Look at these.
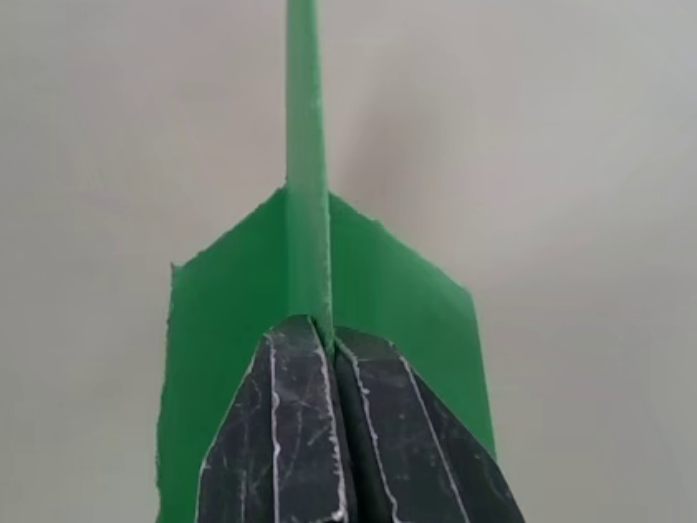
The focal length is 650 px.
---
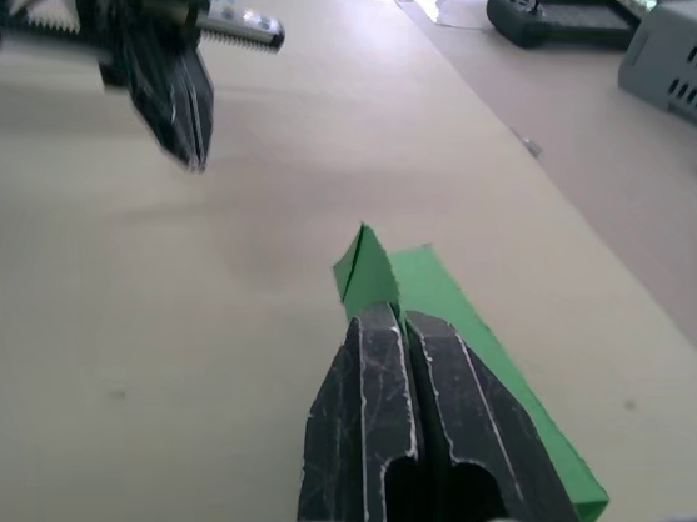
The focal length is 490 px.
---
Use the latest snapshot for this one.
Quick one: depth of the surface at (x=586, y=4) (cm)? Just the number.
56

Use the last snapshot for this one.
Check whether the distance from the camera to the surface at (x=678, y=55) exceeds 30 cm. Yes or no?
Yes.

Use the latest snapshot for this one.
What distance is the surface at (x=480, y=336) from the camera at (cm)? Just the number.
14

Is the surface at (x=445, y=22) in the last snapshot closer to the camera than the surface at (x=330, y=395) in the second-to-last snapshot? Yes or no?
No.

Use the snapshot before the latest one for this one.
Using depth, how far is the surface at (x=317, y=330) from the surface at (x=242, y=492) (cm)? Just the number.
3

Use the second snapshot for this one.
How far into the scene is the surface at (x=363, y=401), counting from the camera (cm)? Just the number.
6

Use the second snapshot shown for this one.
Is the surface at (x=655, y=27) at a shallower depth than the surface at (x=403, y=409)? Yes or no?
No.

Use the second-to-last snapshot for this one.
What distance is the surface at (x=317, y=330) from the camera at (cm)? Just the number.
9

